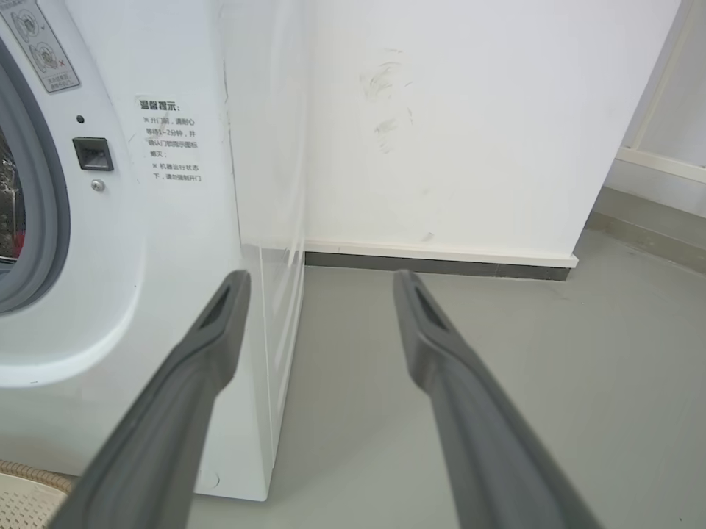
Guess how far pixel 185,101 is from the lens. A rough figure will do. approximately 19 centimeters
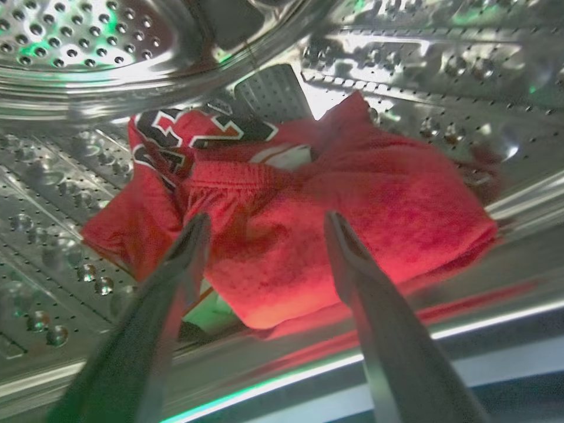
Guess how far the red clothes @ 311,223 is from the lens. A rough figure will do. approximately 13 centimeters
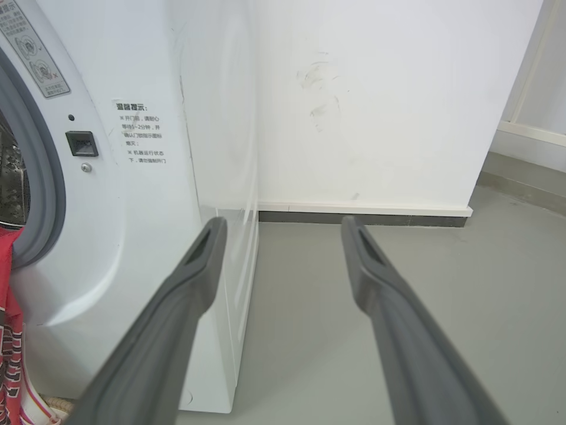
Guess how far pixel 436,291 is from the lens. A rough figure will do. approximately 75 centimeters
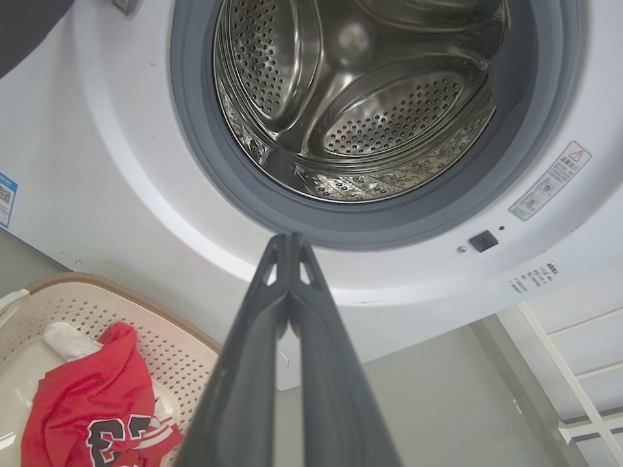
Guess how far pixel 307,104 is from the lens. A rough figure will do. approximately 68 centimeters
